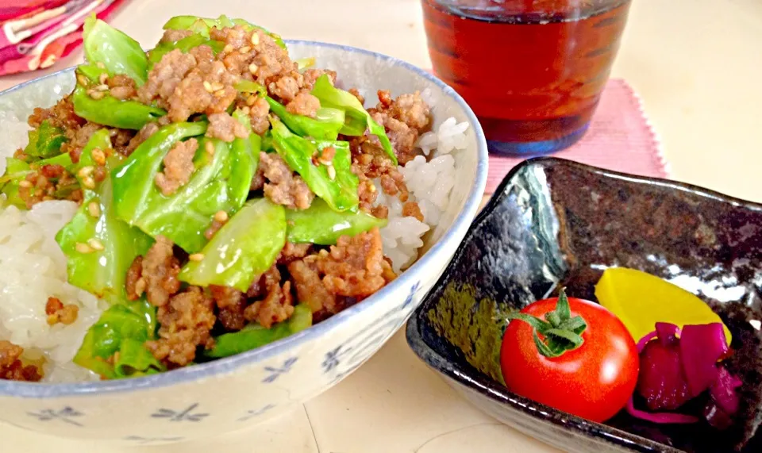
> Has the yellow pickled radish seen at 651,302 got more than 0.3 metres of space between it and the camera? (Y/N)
N
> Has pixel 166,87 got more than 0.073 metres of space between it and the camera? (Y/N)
Y
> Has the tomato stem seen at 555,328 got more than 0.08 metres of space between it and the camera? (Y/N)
Y
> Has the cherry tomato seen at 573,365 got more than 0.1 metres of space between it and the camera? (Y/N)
Y
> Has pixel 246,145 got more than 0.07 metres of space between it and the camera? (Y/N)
Y
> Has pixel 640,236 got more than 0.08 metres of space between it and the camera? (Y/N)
Y
